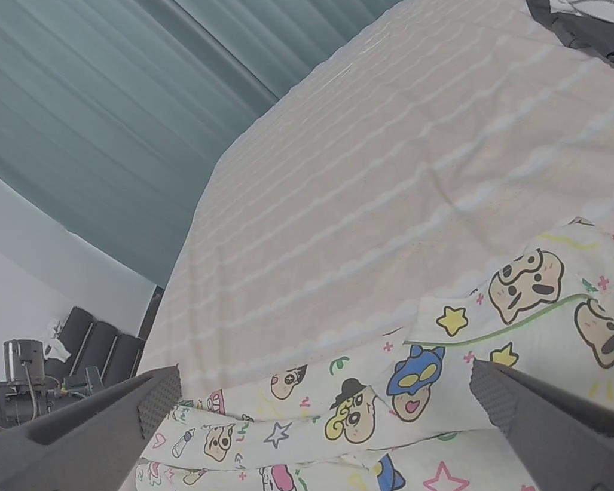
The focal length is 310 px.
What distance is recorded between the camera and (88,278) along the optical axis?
1.852 metres

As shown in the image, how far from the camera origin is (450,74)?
0.398 m

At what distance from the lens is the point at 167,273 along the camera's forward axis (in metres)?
2.189

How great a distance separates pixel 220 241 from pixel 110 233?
1657 millimetres

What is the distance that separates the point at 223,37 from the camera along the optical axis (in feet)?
3.811

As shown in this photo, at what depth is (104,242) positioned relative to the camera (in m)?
1.949

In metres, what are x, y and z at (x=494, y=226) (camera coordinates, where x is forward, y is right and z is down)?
(0.233, 0.157, -0.013)

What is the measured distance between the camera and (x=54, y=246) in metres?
1.726

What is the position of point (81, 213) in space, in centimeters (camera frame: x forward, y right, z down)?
(176.8, -148.5, -18.2)

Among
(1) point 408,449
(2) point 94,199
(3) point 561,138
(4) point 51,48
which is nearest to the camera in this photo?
(1) point 408,449

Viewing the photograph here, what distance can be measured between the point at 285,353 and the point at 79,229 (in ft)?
7.140

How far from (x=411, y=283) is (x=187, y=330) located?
1.445 feet

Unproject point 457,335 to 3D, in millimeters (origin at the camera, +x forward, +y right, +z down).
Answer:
(190, 99, 61)

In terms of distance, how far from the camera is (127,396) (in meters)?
0.068

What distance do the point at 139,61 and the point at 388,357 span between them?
1606 millimetres

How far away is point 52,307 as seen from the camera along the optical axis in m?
1.620

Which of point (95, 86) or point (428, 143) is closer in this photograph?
point (428, 143)

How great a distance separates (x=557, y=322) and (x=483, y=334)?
50 millimetres

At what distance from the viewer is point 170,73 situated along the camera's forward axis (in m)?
1.260

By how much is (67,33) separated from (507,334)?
189.2 cm

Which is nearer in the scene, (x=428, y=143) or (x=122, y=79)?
(x=428, y=143)

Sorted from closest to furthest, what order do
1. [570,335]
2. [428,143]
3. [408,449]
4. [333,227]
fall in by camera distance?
[570,335] → [408,449] → [428,143] → [333,227]

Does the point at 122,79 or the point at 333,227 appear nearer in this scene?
the point at 333,227
